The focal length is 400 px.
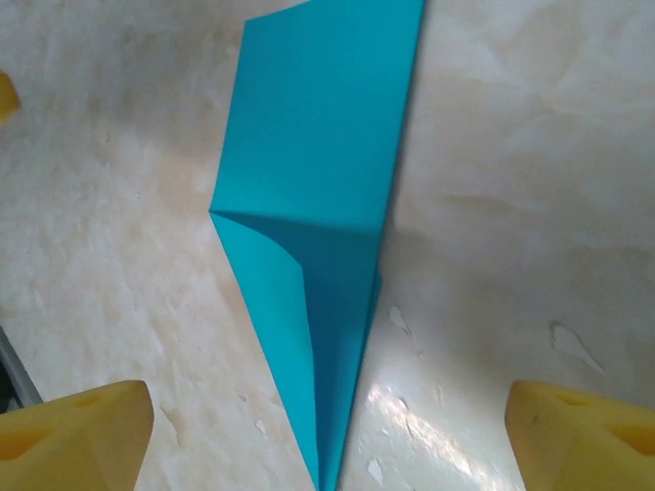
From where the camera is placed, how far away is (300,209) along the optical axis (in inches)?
6.62

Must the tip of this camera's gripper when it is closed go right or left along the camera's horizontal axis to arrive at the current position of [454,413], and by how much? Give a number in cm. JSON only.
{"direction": "right", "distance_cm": 4.0}

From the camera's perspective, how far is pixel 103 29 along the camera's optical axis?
0.282m

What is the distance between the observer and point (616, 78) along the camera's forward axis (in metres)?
0.109

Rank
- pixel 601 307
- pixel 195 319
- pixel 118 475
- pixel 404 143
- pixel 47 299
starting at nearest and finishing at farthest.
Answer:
pixel 118 475, pixel 601 307, pixel 404 143, pixel 195 319, pixel 47 299

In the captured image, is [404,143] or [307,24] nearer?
[404,143]

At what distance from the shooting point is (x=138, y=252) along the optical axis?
0.236m

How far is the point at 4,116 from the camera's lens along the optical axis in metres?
0.171

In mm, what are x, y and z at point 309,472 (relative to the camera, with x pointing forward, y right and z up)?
(155, -7, -86)

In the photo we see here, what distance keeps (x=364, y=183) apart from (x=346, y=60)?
0.052 m

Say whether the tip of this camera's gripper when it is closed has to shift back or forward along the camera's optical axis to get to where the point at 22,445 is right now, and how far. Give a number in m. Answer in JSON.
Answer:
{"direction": "back", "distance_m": 0.022}

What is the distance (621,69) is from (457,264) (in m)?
0.070

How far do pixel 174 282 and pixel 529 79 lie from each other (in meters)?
0.184

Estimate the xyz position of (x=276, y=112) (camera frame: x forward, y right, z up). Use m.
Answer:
(0.180, -0.023, 0.062)

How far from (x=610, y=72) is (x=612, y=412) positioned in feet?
0.300

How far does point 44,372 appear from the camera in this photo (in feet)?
0.973

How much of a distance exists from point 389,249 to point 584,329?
6.4 cm

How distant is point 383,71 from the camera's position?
0.150 m

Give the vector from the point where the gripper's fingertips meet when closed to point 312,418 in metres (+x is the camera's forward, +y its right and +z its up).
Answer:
(0.062, -0.006, -0.030)

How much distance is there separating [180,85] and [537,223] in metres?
0.198

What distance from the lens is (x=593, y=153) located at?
4.39 inches

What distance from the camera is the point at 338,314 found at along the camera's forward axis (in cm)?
15.2

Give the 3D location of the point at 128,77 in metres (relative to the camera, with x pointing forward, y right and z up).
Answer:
(0.258, -0.129, 0.112)

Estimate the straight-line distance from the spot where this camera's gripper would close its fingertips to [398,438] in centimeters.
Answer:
5.8

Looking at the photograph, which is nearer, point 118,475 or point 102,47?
point 118,475

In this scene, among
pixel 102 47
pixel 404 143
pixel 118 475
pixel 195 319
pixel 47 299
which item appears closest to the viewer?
pixel 118 475

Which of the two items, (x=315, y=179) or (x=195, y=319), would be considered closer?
(x=315, y=179)
